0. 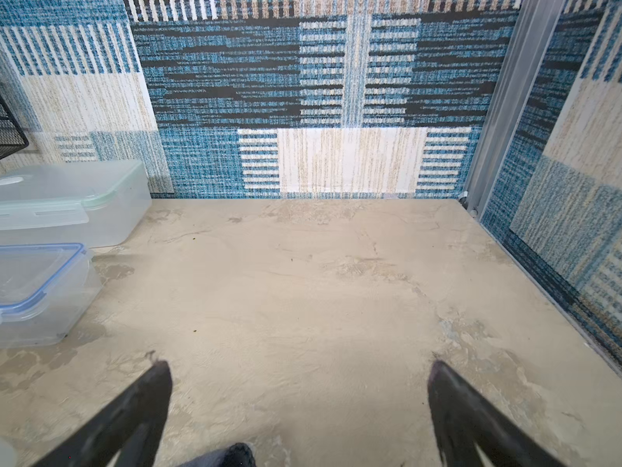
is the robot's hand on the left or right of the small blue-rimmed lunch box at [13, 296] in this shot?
Right
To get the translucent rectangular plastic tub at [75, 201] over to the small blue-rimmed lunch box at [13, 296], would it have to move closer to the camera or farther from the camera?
Closer
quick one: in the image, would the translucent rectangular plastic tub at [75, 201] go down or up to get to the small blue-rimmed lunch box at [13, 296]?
Down
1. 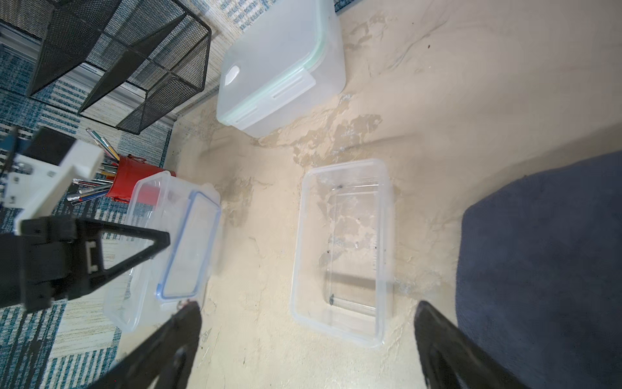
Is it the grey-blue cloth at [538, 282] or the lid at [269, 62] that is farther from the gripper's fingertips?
The lid
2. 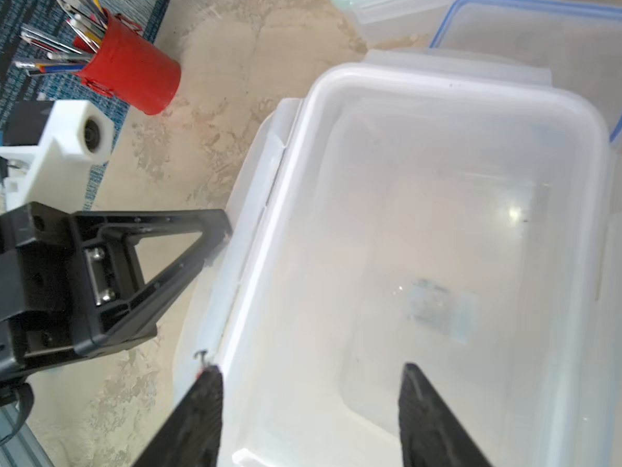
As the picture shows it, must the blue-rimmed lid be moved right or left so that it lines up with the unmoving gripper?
Left
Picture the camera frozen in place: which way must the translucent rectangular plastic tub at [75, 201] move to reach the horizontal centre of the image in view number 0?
Right
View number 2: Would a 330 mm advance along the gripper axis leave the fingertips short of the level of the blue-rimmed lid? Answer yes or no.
No
